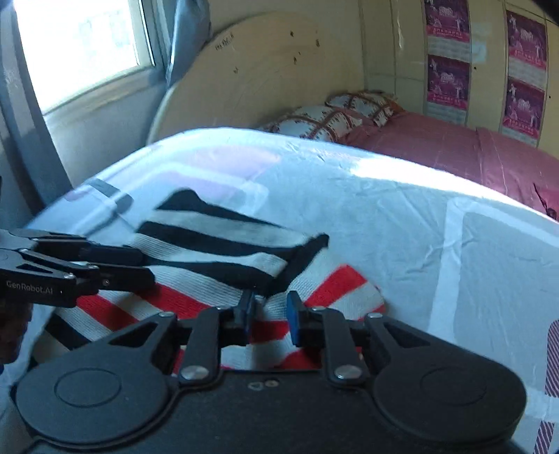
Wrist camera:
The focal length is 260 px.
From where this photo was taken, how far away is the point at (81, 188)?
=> 433 mm.
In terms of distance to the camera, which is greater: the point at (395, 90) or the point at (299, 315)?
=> The point at (395, 90).
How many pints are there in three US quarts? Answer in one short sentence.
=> There are six US pints in three US quarts.
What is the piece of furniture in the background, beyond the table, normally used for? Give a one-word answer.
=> Sleeping
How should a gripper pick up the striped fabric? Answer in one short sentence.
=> Pinch a raised fold gently and lift it slowly so the fabric doesn't snag or slip.
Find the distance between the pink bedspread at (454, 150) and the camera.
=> 1017 mm.
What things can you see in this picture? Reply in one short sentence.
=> I can see a striped cloth on a pale blue surface, a black gripper, a bed with patterned pillows, a window with curtains and some posters.
